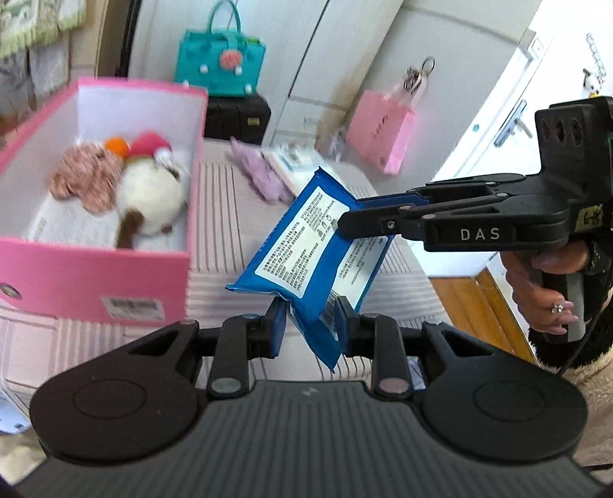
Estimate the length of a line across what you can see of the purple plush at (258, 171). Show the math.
Physical size ≈ 3.3 cm
Edge pixels: (249, 178), (269, 164)
Size in pixels = √((269 - 249)² + (178 - 164)²) = 24 px
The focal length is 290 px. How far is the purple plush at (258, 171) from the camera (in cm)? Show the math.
Depth = focal length × physical size / size in pixels = 290 × 3.3 / 24 = 39.9 cm
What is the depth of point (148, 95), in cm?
31.2
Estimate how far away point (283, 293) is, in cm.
15.3
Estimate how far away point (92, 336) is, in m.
0.19
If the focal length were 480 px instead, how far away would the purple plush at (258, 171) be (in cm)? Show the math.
Depth = focal length × physical size / size in pixels = 480 × 3.3 / 24 = 66.0 cm
